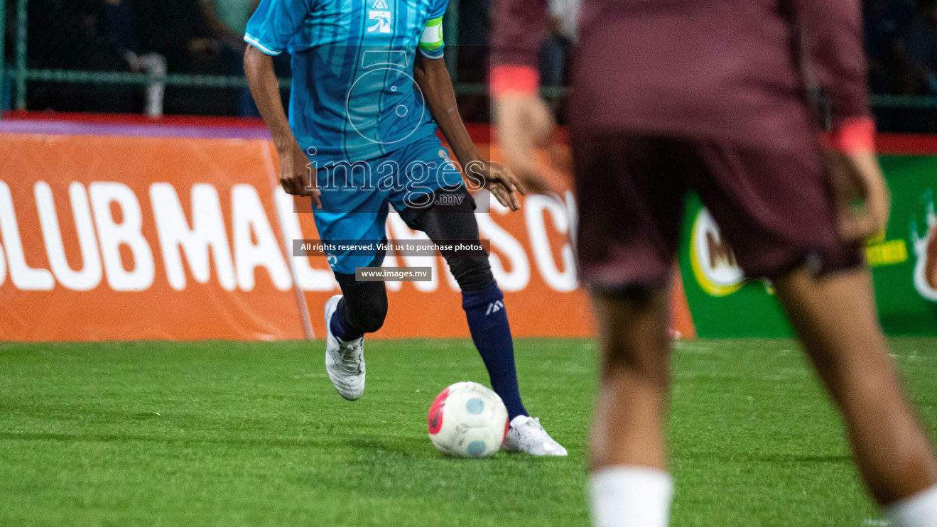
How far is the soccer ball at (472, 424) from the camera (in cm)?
978.9
